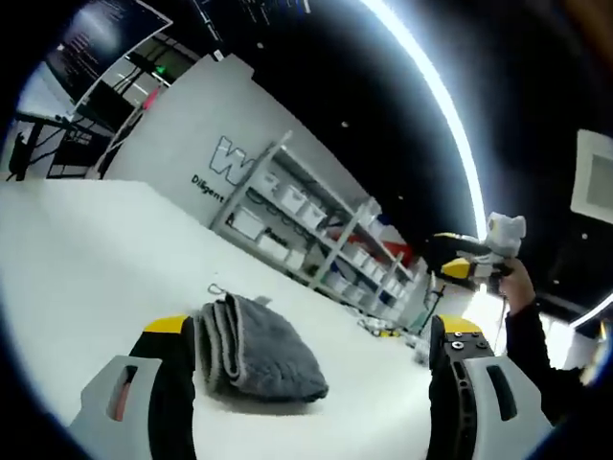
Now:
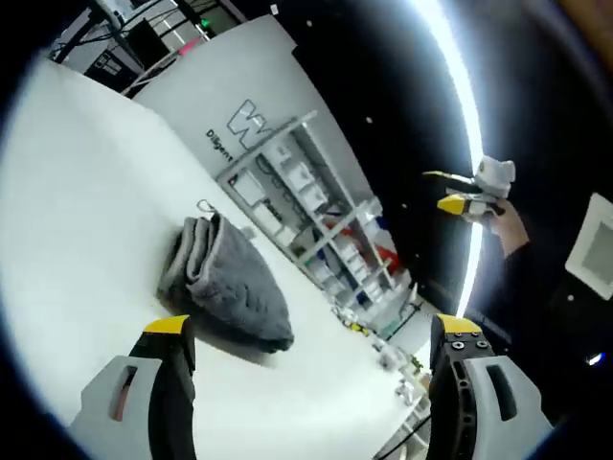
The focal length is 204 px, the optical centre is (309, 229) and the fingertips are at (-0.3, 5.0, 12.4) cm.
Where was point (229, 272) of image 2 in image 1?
[260, 355]
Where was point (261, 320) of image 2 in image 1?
[298, 384]
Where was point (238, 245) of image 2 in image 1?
[258, 320]
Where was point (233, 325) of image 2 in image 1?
[274, 395]
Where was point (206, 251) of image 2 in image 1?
[233, 342]
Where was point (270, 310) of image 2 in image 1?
[302, 371]
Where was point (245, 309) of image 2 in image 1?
[282, 381]
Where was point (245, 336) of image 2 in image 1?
[285, 399]
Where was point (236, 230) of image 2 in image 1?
[251, 304]
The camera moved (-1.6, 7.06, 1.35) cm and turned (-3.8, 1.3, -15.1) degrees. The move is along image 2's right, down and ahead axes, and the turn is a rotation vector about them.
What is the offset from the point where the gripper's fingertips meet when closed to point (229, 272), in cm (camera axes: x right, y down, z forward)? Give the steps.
Same point in image 1: (260, 355)
Lens distortion: too large to triangulate
Estimated depth ~ 19.1 cm
Right of the camera ~ -8.1 cm
Down from the camera ~ 4.4 cm
Offset = (right, down, depth) - fingertips = (-8.1, 4.4, 19.1) - (-0.3, 5.0, 12.4) = (-7.8, -0.6, 6.7) cm
Between the fingers? no
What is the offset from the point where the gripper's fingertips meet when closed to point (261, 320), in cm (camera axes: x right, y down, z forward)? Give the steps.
Same point in image 1: (298, 384)
Lens distortion: too large to triangulate
Estimated depth ~ 19.1 cm
Right of the camera ~ -4.9 cm
Down from the camera ~ 9.4 cm
Offset = (right, down, depth) - fingertips = (-4.9, 9.4, 19.1) - (-0.3, 5.0, 12.4) = (-4.6, 4.4, 6.7) cm
Between the fingers? no
